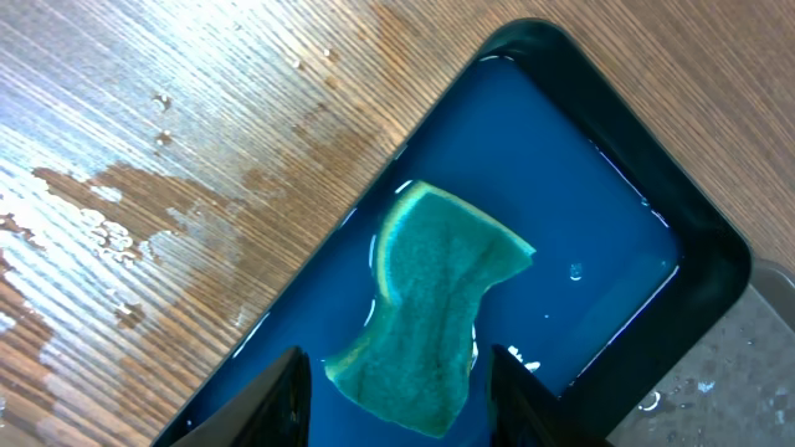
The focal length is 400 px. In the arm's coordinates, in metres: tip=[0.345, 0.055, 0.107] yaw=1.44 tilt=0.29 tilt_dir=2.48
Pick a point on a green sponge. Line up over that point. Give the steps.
Green sponge: pixel (449, 252)
Going straight down, the gripper lands at: (361, 244)
Error right in the picture ~ 0.039 m
Error up in the picture ~ 0.002 m
Picture right, in the arm's axes = (cos(yaw), sin(yaw)) = (cos(1.44), sin(1.44)) = (0.130, 0.991)
Picture up, in the arm's axes = (-sin(yaw), cos(yaw)) = (-0.991, 0.130)
Move = error right * picture right + error up * picture up = 0.039 * (0.130, 0.991) + 0.002 * (-0.991, 0.130) = (0.003, 0.039) m
New position = tip + move = (0.345, 0.055) + (0.003, 0.039) = (0.348, 0.094) m
Distance to move = sqrt(0.003**2 + 0.039**2) = 0.039 m
Lined up already (within 0.02 m)? 0.039 >= 0.02, so no
